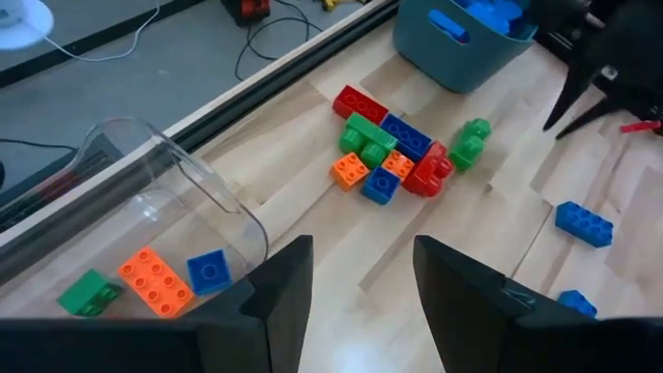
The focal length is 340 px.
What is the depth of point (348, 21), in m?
0.49
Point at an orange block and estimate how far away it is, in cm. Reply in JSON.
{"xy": [155, 279], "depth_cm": 28.9}
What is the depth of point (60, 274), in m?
0.30
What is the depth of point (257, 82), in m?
0.41
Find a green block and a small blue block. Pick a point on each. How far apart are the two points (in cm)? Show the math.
Green block: pixel (85, 293), depth ≈ 26.1 cm
Small blue block: pixel (208, 270), depth ≈ 30.2 cm
Difference in the image plane ≈ 8.3 cm
Depth difference = 30.2 − 26.1 = 4.1 cm
Distance = √(difference in the image plane² + depth difference²) = √(8.3² + 4.1²) = 9.3 cm
